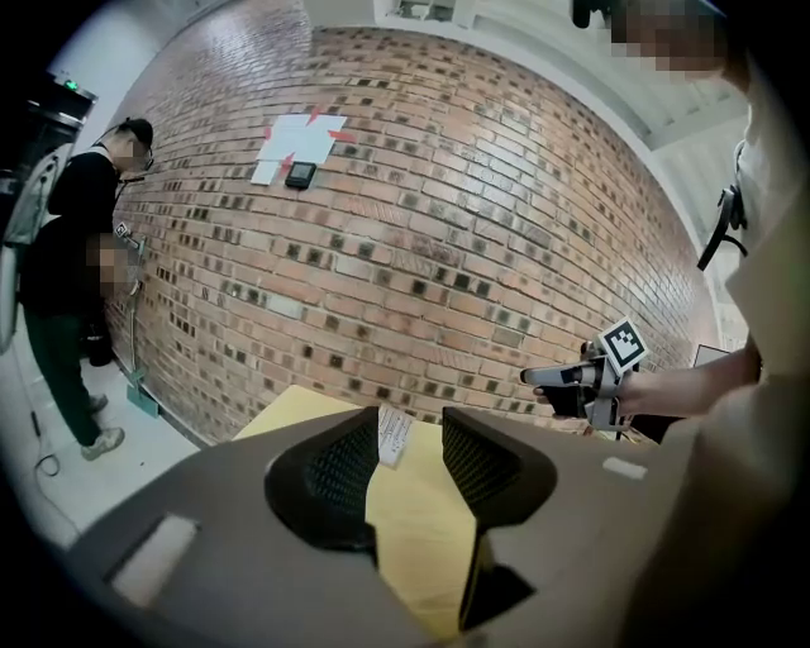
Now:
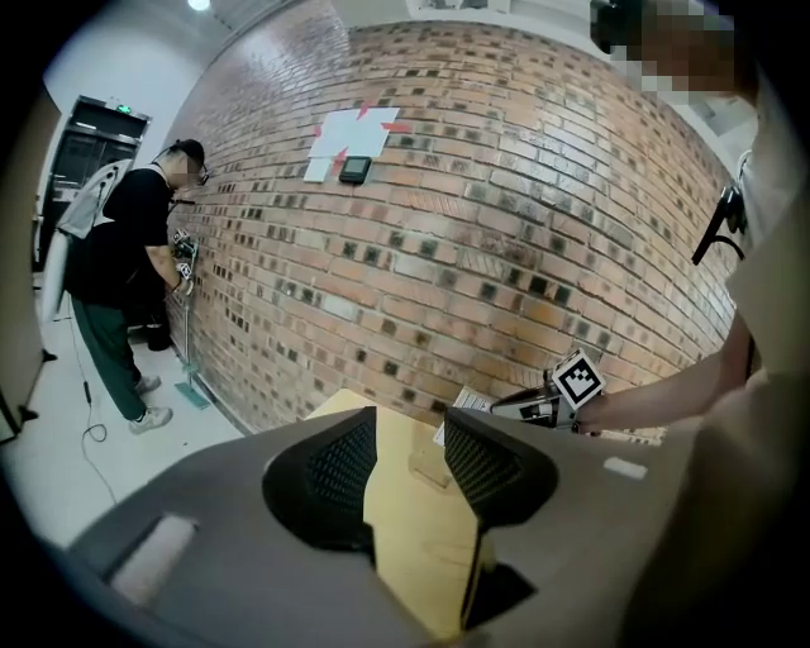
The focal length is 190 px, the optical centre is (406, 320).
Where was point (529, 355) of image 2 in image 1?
[457, 340]
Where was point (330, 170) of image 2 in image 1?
[277, 173]
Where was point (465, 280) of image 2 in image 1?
[398, 278]
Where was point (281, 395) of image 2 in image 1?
[232, 399]
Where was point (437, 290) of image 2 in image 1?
[374, 287]
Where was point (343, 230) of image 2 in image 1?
[288, 233]
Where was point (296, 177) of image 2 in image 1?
[244, 179]
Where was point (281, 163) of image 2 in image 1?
[230, 163]
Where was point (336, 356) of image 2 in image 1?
[283, 354]
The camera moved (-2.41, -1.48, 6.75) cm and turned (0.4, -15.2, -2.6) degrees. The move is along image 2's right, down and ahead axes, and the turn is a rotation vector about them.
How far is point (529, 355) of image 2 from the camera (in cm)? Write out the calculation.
Same point in image 1: (457, 340)
Lens distortion: too large to triangulate
Depth by eye ≈ 46.1 cm
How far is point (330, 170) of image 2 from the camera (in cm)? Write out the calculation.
Same point in image 1: (277, 173)
Lens distortion: too large to triangulate
Depth by eye ≈ 50.7 cm
